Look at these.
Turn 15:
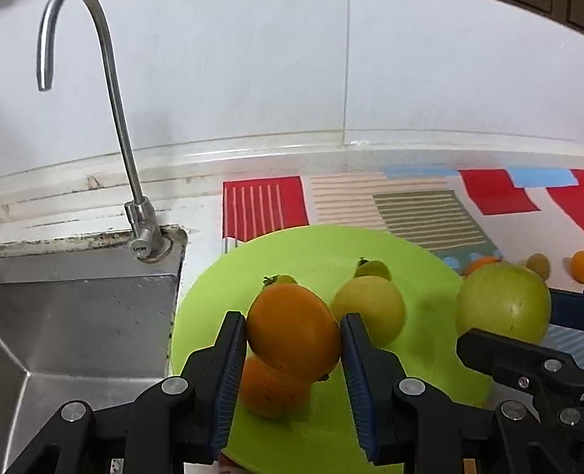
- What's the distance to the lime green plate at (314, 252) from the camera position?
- 11.6 in
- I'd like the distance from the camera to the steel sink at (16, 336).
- 13.7 in
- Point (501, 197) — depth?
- 15.0 in
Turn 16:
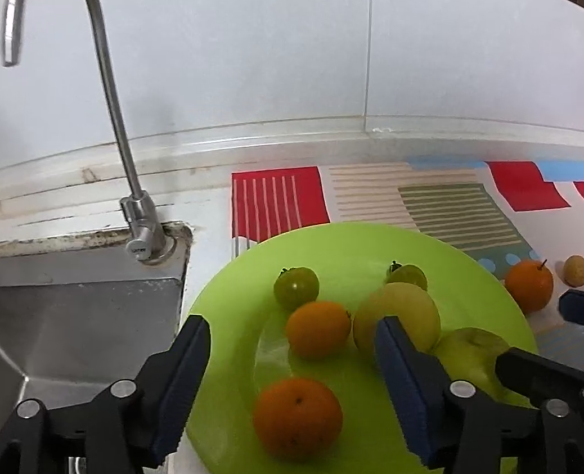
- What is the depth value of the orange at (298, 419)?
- 5.3 in
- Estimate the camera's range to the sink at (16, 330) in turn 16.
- 12.1 in
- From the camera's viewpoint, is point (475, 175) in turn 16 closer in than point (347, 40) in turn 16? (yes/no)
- no
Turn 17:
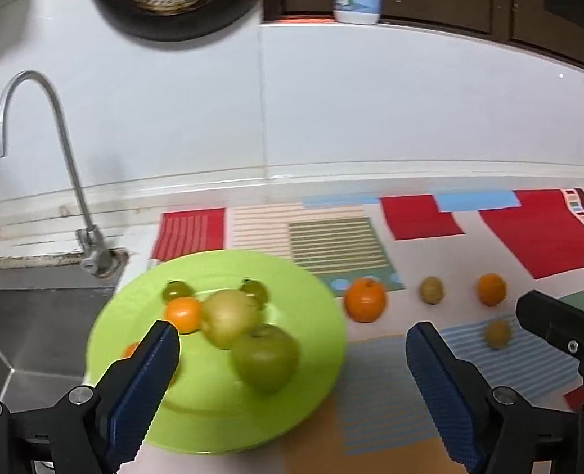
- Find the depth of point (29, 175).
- 16.0 in
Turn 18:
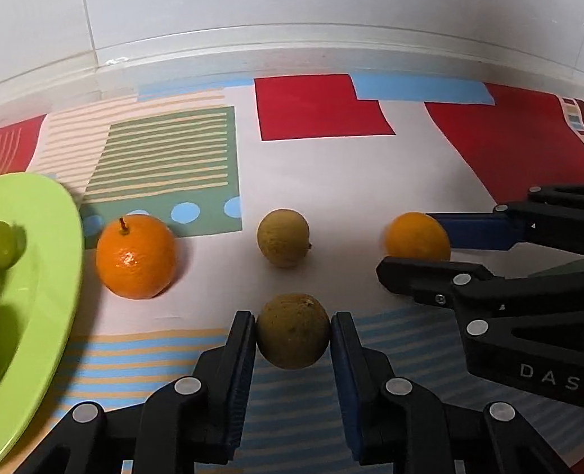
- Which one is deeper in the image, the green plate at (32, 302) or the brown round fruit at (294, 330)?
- the green plate
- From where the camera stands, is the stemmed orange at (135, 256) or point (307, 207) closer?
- the stemmed orange at (135, 256)
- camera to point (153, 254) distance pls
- 5.6 in
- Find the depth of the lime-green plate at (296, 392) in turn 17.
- 9.1 in
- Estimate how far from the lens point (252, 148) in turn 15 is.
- 15.2 in
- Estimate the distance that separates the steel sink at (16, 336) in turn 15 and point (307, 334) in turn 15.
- 18.3 in
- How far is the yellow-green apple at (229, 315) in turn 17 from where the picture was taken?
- 10.1 in
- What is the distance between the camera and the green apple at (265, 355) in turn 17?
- 8.7 in
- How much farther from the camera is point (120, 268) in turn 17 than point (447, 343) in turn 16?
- 9.2 in
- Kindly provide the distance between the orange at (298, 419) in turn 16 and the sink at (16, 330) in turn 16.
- 15.0 in
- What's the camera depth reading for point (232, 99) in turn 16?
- 12.6 in
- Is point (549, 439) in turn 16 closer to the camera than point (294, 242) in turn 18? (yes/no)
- yes
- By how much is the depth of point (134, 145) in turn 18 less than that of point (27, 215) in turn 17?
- 7.4 in
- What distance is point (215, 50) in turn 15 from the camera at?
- 12.3 in
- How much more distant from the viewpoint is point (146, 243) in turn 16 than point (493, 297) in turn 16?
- 2.1 in
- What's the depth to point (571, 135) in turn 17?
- 18.3 in
